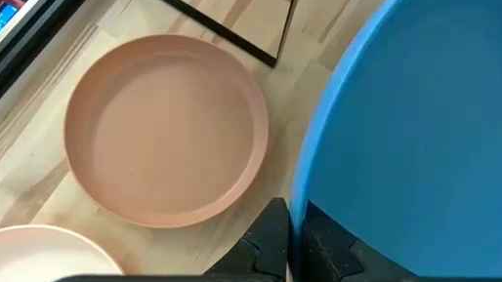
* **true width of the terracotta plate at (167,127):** 0.187 m.
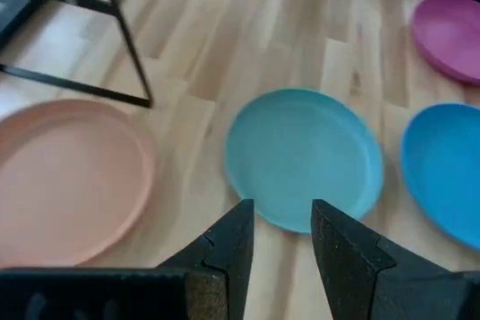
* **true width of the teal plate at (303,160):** 0.187 m.
